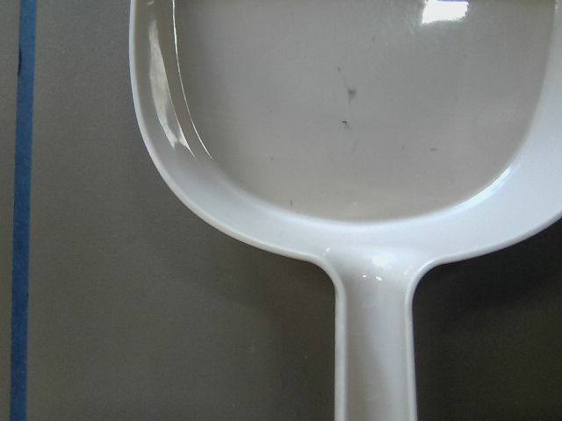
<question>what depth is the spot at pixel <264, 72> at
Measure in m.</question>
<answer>0.228</answer>
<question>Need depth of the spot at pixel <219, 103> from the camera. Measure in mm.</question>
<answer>229</answer>
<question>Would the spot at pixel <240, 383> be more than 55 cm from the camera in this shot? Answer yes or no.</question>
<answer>No.</answer>
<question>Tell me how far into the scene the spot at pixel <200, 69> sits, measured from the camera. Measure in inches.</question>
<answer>9.1</answer>
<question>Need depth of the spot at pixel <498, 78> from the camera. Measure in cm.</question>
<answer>22.3</answer>
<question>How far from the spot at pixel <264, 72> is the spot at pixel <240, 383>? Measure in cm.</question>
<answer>17.6</answer>
